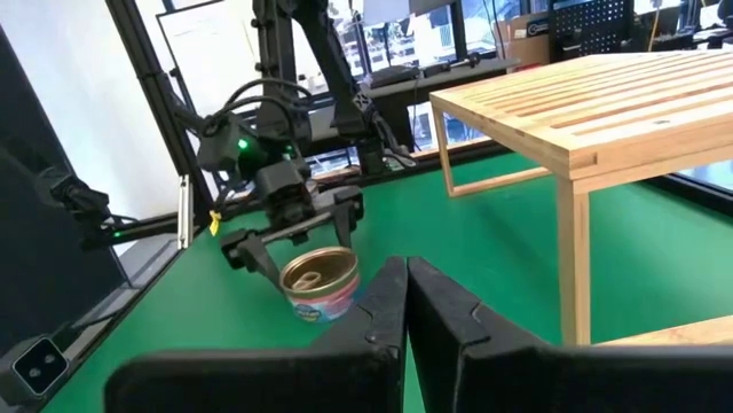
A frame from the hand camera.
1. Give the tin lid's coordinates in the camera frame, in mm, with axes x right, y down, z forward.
(-48, 61, 417)
